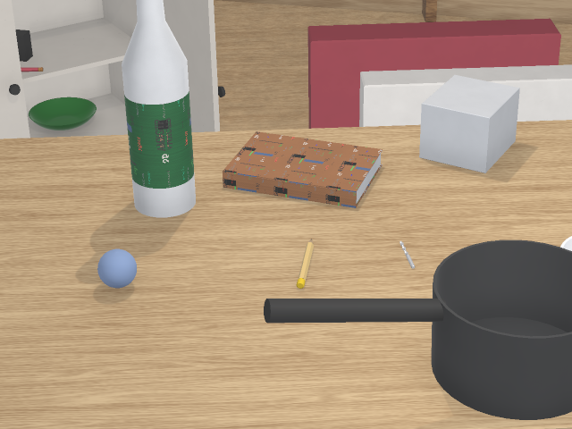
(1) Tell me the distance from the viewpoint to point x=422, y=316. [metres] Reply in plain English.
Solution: Point x=422, y=316 sits 1.11 meters from the camera.
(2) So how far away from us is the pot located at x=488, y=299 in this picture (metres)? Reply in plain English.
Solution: From where the picture was taken, the pot located at x=488, y=299 is about 1.24 meters away.
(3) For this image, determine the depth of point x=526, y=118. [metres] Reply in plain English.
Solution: Seen from the camera, point x=526, y=118 lies at a depth of 2.89 meters.
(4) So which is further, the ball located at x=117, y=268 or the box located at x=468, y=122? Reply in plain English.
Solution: From the camera's viewpoint, the farther of the ball located at x=117, y=268 and the box located at x=468, y=122 is the box.
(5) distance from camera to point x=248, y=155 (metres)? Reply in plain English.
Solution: The scene depth at point x=248, y=155 is 1.55 meters.
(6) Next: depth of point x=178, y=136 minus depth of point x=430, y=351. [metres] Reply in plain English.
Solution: Taking point x=430, y=351 as the reference, point x=178, y=136 is farther away by 0.20 meters.
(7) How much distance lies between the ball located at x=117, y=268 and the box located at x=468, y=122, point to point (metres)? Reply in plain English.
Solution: The Euclidean distance from the ball located at x=117, y=268 to the box located at x=468, y=122 measures 0.50 meters.
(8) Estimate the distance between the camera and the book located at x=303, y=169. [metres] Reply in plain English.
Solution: The z-distance from the camera to the book located at x=303, y=169 is 1.51 meters.
